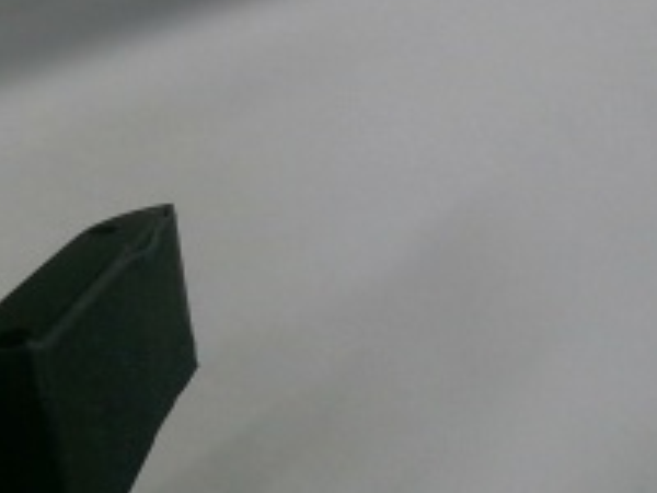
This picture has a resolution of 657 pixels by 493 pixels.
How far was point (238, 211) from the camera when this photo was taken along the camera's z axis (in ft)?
0.565

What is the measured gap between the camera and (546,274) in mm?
176

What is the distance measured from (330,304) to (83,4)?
4.13 inches

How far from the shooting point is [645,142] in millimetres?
202

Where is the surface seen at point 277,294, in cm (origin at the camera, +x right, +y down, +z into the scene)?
(-1.1, 1.1, 16.3)

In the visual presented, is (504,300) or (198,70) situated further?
(198,70)

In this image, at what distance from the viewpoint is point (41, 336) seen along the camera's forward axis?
0.237ft

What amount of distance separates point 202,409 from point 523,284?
82mm

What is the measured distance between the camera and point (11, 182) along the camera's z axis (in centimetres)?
16.8

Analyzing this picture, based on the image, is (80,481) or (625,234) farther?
(625,234)

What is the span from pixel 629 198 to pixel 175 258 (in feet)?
0.454

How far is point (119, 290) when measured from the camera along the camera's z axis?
0.284 ft

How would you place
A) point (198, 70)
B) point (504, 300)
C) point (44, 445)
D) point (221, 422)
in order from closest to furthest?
point (44, 445) < point (221, 422) < point (504, 300) < point (198, 70)

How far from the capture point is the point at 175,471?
0.142 metres

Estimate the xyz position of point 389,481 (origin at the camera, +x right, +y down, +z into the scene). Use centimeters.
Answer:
(1.3, 4.9, 14.6)

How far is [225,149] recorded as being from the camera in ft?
0.592

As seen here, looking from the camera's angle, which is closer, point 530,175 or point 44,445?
point 44,445

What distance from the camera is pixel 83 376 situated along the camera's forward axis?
0.078 m

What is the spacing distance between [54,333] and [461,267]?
4.59 inches

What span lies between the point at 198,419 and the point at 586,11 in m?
0.175

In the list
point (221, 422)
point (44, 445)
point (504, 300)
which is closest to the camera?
point (44, 445)

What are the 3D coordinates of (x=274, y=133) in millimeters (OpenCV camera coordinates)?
(-13, -29, 185)
